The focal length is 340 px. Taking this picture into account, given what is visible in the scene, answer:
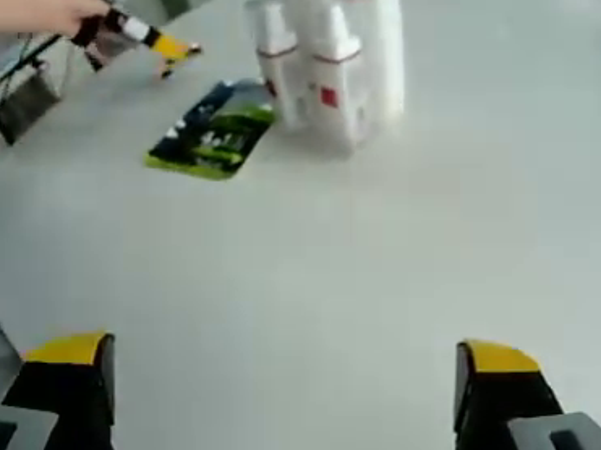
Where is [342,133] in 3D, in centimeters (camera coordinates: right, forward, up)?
(3.2, 24.7, 6.7)

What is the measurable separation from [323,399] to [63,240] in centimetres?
25.6

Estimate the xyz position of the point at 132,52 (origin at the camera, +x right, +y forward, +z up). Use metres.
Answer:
(-0.358, 0.601, 0.364)

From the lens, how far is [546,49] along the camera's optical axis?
0.33m

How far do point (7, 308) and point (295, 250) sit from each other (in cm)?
26.0

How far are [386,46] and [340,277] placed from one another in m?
0.16

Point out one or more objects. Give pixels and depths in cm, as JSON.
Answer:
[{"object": "round white table", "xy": [514, 201], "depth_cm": 20.3}]

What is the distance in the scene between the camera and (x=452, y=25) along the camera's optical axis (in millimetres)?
402

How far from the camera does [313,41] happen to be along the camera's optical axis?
205mm

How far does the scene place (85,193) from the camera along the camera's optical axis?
0.30 m

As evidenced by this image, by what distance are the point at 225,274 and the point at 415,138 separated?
17.8 centimetres

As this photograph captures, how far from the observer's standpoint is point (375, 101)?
0.25 m

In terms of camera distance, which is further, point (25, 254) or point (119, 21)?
point (119, 21)

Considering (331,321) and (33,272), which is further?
(33,272)

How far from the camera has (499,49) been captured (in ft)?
1.11

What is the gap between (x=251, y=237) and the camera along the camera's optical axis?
22.6cm

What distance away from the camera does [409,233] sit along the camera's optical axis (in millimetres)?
205

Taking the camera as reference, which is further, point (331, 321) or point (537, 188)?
point (537, 188)
